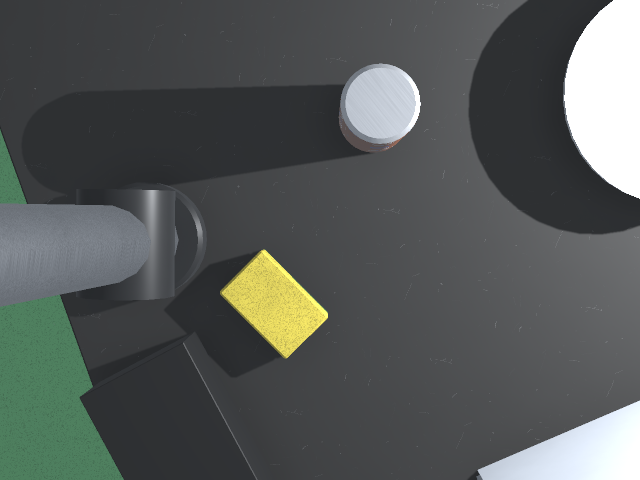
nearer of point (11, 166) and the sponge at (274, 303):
sponge at (274, 303)
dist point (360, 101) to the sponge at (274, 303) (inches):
8.4
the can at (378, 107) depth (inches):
29.2
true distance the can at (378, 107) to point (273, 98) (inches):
6.1
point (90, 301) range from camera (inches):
34.3
